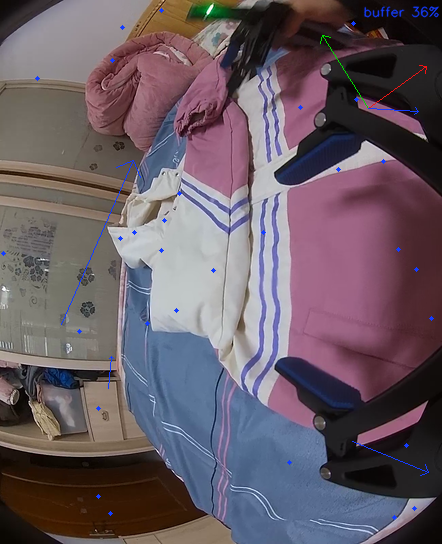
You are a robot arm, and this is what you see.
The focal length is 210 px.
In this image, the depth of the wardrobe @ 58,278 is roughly 82.5 centimetres.
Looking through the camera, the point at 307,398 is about 7.5 centimetres away.
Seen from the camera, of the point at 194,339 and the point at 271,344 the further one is the point at 194,339.
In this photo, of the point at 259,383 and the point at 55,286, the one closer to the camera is the point at 259,383.
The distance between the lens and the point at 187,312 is 28.6 centimetres.
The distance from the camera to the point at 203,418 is 28.9 centimetres.
